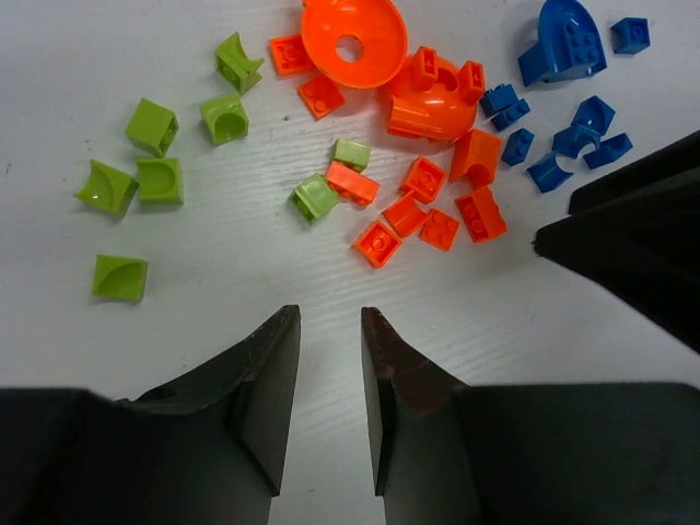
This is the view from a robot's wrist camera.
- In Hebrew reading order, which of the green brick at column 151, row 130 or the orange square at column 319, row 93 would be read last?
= the green brick
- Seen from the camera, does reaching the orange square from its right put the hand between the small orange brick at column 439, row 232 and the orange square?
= yes
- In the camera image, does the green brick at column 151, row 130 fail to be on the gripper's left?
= no
